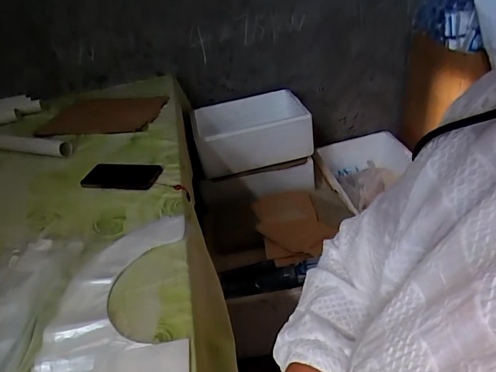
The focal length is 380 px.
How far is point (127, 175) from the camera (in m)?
0.819
